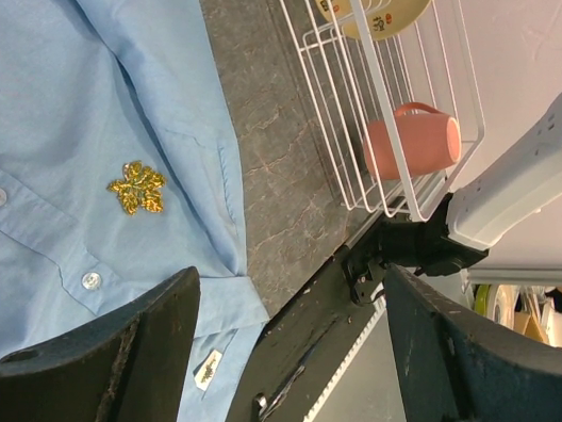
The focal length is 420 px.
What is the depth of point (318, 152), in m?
0.505
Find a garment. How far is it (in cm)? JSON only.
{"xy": [55, 95], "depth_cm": 27.1}
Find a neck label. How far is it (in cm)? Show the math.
Position in the image: (205, 369)
Edges: (198, 386), (217, 351)
Span in pixels = sqrt((217 - 198)^2 + (386 - 351)^2) = 40 px
Actual span: about 3.2 cm
Depth = focal length * actual span / span in pixels = 420 * 3.2 / 40 = 33.6 cm
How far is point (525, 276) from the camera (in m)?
0.821
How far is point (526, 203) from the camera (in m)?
0.397
